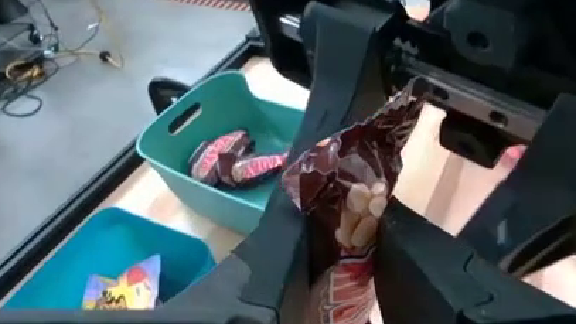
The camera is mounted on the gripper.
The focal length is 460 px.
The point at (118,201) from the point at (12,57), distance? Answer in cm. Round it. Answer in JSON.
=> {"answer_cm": 296}
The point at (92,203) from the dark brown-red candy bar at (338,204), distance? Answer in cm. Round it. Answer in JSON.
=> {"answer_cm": 45}
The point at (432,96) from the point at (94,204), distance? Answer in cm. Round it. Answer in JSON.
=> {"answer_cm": 42}
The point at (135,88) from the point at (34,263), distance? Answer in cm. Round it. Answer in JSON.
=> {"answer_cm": 210}
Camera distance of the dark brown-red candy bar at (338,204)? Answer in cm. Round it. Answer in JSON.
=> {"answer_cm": 9}
